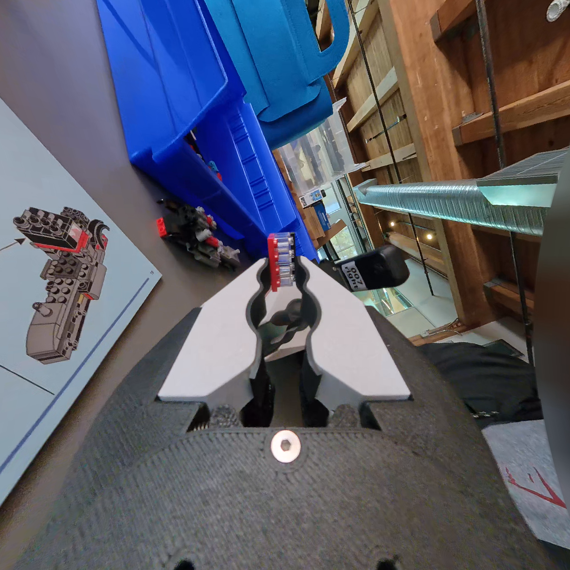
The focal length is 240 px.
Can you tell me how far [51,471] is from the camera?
83mm

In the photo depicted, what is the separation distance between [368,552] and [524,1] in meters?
3.955

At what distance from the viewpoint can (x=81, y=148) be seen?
6.08 inches

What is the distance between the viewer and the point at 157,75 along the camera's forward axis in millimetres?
197

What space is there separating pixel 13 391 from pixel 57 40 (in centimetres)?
24.6

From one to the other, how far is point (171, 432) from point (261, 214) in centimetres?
35.1

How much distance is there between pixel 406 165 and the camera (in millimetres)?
4824

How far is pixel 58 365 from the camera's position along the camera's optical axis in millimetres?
96

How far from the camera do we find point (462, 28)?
9.153 feet

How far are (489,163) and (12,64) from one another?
4494 mm

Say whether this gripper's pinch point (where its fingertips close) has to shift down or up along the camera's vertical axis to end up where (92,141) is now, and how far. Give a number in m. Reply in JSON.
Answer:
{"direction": "up", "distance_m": 0.083}

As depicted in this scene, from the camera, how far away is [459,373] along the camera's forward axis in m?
0.338

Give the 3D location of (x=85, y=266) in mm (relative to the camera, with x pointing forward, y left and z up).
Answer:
(123, 103, 9)

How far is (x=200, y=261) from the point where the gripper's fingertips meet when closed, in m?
0.127

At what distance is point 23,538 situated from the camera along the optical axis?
0.237ft

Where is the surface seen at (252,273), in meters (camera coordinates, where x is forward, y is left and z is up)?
(0.117, 0.016, 0.006)

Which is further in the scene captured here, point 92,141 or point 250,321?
point 92,141

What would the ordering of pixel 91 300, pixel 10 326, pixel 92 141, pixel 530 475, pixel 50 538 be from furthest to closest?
pixel 530 475 > pixel 92 141 > pixel 91 300 > pixel 10 326 > pixel 50 538

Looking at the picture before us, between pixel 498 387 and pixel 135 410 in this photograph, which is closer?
pixel 135 410

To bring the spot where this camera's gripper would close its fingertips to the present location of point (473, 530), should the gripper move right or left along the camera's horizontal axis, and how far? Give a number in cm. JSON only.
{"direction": "right", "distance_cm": 3.1}

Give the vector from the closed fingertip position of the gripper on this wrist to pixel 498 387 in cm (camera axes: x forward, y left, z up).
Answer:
(15.1, -27.0, -14.7)

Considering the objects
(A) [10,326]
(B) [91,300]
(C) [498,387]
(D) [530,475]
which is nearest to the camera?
(A) [10,326]

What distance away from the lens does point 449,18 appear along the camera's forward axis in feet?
8.461

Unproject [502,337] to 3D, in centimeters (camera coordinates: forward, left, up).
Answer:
(368.0, -334.2, -81.5)

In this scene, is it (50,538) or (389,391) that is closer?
(50,538)

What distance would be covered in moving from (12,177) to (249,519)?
16.1 centimetres

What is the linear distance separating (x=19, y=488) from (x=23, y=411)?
2.3cm
